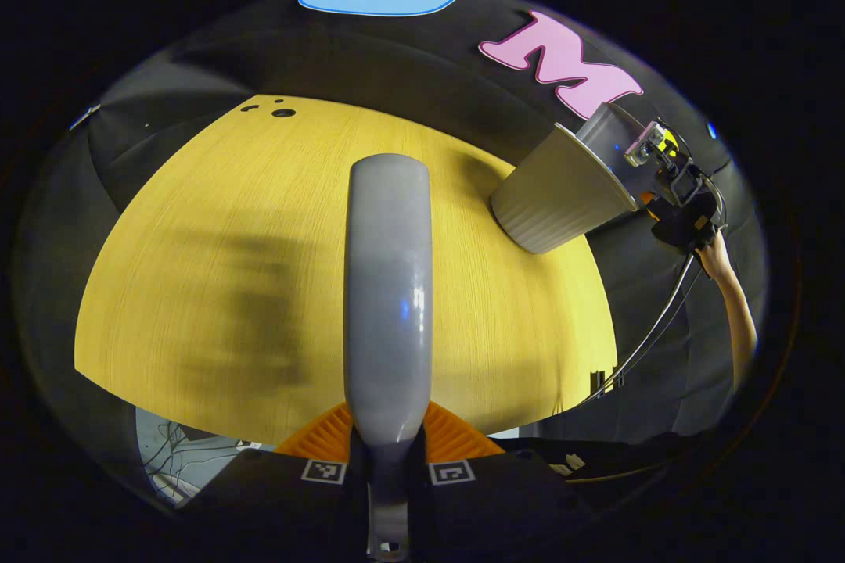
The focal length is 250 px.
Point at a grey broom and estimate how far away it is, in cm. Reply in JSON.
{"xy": [388, 297], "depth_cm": 10.1}
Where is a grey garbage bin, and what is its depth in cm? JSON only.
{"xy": [559, 200], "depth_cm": 30.2}
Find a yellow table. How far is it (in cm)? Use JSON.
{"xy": [203, 234], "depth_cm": 20.3}
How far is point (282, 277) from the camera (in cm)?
22.3
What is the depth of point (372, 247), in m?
0.103
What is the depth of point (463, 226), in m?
0.358
